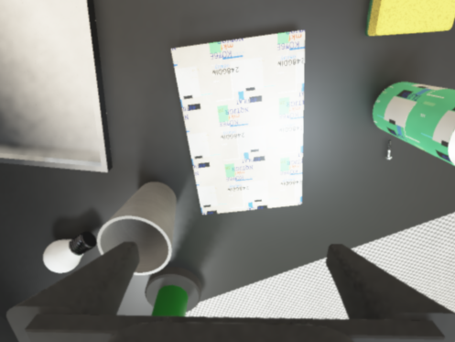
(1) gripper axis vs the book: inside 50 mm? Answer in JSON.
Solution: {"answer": true}
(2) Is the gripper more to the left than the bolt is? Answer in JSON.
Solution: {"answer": true}
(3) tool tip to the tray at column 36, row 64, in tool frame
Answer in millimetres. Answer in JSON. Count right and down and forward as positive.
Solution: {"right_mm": -210, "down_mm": -75, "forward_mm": 230}
